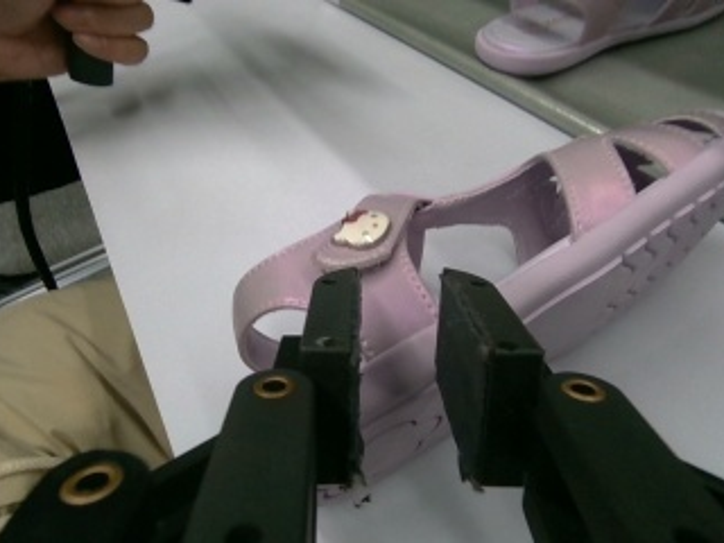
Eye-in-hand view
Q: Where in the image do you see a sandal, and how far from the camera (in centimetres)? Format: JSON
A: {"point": [575, 216], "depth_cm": 12.3}
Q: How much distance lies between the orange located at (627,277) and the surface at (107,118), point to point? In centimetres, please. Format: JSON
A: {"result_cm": null}
